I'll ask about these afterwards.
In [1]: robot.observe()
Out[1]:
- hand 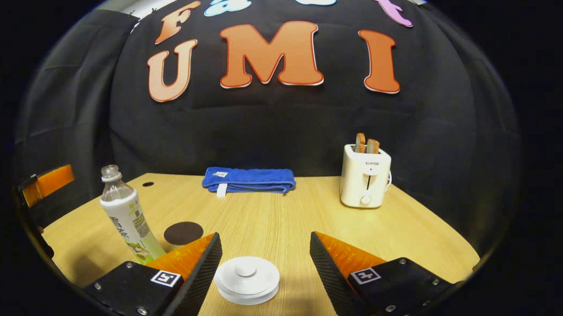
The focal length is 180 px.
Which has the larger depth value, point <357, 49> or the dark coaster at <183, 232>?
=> Point <357, 49>.
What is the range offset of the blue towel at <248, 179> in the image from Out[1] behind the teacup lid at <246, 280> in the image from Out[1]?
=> 44.1 centimetres.
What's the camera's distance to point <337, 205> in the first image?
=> 45.6 centimetres.
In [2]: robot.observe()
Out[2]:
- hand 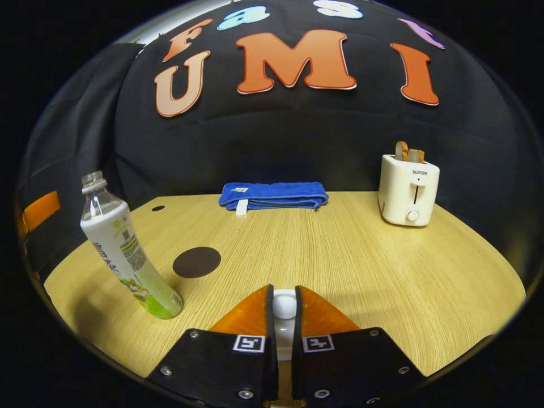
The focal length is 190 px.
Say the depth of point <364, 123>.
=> 45.7 centimetres.
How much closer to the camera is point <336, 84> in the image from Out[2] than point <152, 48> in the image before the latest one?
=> 6.3 centimetres.
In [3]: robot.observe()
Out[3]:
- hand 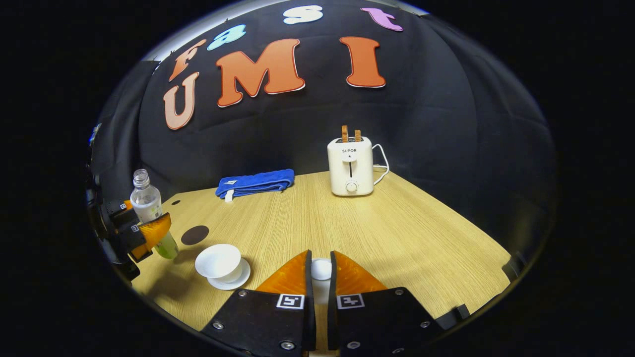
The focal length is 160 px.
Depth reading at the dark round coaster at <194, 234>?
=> 30.7 centimetres.
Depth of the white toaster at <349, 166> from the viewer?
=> 39.7 centimetres.
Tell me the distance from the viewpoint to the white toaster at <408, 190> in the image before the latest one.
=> 30.3 centimetres.
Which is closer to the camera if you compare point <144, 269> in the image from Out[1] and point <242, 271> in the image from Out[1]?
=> Point <144, 269> in the image from Out[1].
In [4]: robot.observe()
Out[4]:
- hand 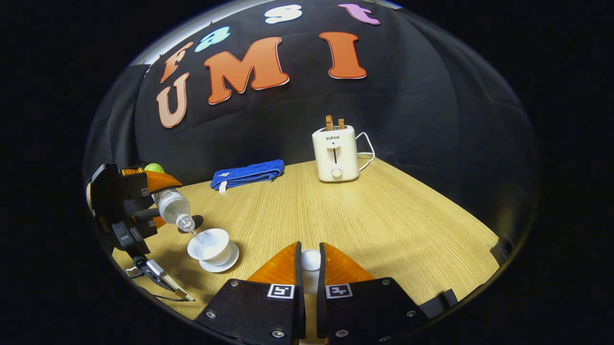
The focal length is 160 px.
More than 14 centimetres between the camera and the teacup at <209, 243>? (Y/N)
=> Y.
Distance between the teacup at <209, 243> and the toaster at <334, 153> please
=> 36.6 centimetres.
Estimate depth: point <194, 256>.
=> 14.5 centimetres.
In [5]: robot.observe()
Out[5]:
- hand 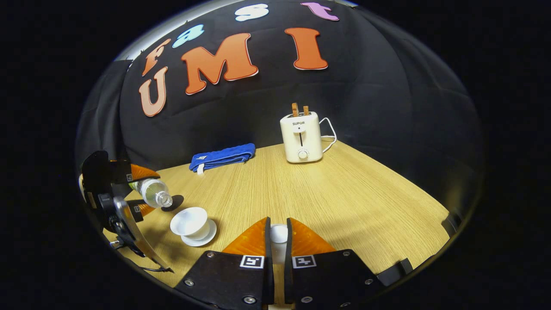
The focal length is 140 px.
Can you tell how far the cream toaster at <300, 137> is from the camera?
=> 39.8 centimetres.
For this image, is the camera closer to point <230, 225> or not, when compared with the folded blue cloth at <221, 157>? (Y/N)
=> Y.
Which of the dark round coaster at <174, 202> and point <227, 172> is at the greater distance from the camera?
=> Point <227, 172>.
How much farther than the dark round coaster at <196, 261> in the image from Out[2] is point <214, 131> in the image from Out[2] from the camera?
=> 27.8 centimetres.
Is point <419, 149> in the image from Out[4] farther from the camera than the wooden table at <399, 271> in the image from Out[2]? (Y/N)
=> Y.
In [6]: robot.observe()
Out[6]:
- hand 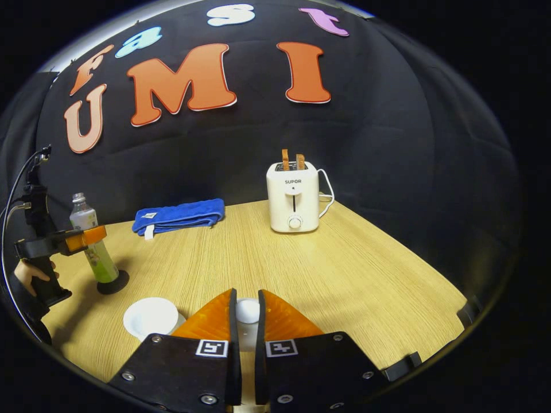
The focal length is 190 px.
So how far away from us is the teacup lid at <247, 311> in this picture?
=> 11.7 centimetres.
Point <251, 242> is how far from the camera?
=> 42.2 centimetres.
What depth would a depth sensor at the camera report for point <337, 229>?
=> 43.9 centimetres.
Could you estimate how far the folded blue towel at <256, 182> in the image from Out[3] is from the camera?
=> 57.7 centimetres.
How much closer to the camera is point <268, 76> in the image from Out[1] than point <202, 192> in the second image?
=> 17.9 centimetres.
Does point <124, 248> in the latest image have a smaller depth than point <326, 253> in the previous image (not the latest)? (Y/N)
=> N.
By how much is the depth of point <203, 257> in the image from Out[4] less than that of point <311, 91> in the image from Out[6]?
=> 33.6 centimetres.
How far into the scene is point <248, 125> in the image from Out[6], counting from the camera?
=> 53.1 centimetres.
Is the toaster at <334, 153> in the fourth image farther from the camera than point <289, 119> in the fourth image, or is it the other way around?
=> Point <289, 119> in the fourth image.
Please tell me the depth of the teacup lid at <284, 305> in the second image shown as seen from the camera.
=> 11.8 centimetres.
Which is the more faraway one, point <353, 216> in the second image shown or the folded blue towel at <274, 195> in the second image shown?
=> The folded blue towel at <274, 195> in the second image shown.
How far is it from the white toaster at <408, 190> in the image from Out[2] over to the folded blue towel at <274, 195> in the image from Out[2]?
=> 36.8 centimetres.
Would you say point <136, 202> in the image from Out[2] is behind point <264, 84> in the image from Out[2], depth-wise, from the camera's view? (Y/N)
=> Y.
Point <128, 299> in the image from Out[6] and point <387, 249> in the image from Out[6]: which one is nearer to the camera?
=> Point <128, 299> in the image from Out[6].
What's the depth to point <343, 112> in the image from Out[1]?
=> 57.7 centimetres.
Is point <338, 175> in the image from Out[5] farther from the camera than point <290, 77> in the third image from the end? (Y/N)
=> N.
